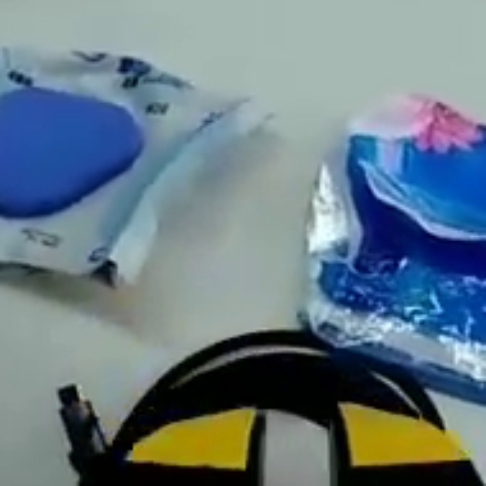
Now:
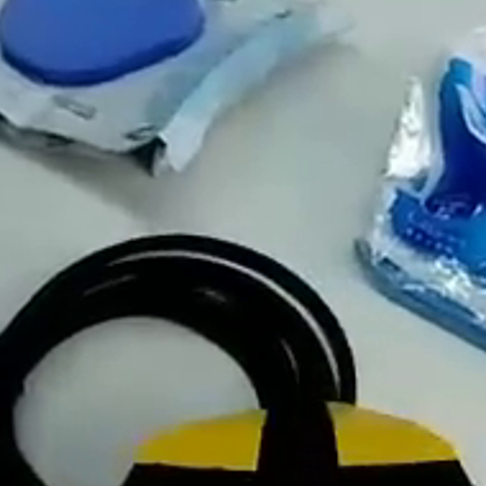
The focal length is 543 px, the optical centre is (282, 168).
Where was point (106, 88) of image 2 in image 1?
[65, 214]
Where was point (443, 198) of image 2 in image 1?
[370, 258]
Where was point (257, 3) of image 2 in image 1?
[184, 112]
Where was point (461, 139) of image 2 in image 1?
[372, 205]
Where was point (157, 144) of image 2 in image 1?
[109, 264]
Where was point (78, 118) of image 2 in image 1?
[45, 248]
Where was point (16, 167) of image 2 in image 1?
[1, 298]
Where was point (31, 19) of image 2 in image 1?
out of view
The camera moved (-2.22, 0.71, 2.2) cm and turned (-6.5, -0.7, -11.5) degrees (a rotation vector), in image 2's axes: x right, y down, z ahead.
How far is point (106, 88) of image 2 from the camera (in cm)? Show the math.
Match in image 1: (65, 214)
Lens distortion: too large to triangulate
Depth ≈ 19.7 cm
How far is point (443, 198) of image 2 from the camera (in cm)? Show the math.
Match in image 1: (370, 258)
Lens distortion: too large to triangulate
Depth ≈ 15.6 cm
